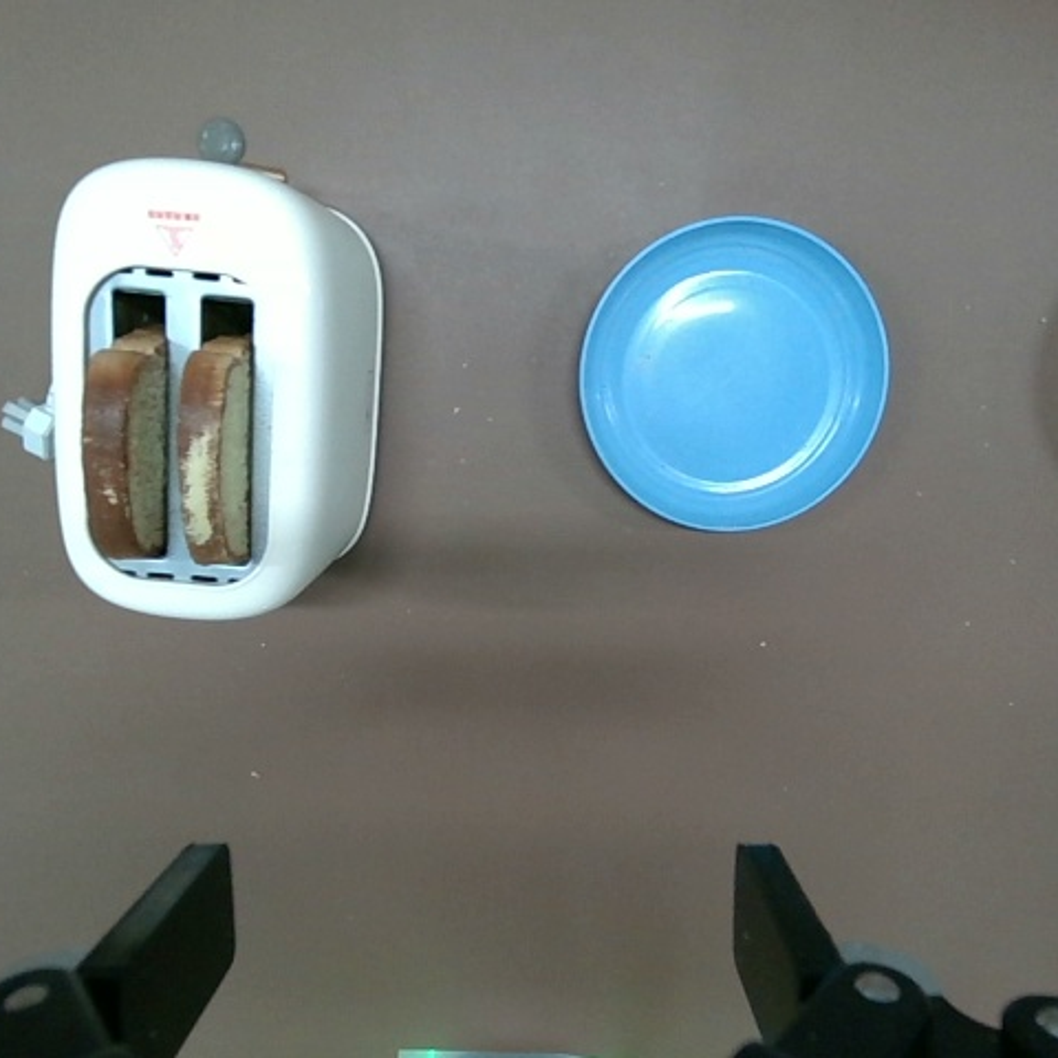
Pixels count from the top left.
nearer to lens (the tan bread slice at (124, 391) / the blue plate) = the tan bread slice
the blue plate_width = 19.6 centimeters
